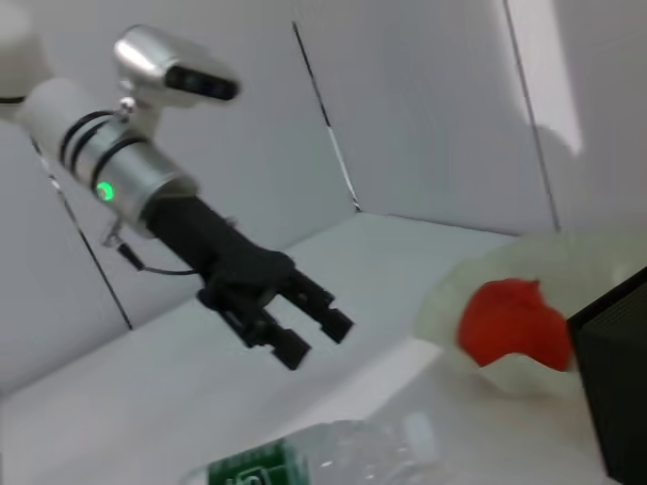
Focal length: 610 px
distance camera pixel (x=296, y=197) From where the picture was taken, pixel (x=296, y=197) is about 0.979 m away.
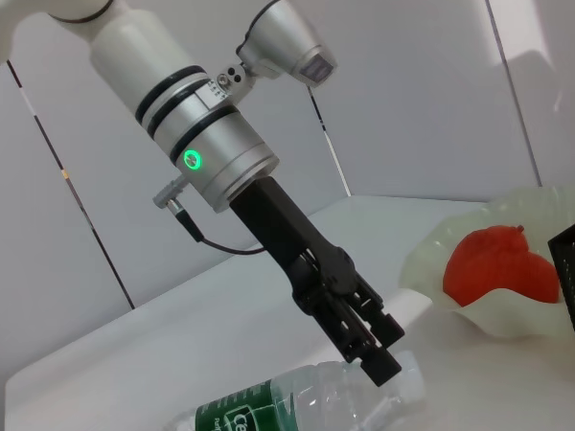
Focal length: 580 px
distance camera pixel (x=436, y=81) From where the picture was taken, pixel (x=436, y=81) is about 0.707 m away.
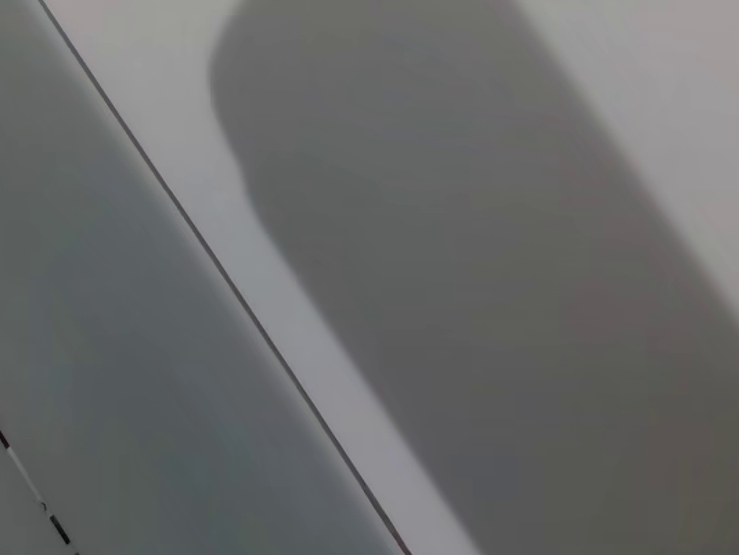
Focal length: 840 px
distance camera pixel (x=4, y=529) From where the picture was taken, pixel (x=4, y=529) is about 0.786 m away.
